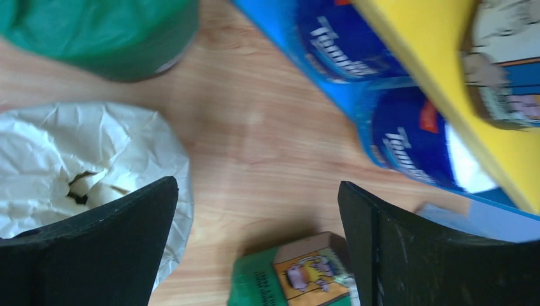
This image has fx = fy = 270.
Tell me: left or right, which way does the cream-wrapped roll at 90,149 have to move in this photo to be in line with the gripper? Right.
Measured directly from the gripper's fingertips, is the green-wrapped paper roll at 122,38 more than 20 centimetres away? No.
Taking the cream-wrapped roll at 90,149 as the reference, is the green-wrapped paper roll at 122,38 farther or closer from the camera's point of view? Closer.
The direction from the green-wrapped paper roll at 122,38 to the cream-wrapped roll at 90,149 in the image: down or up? Down.
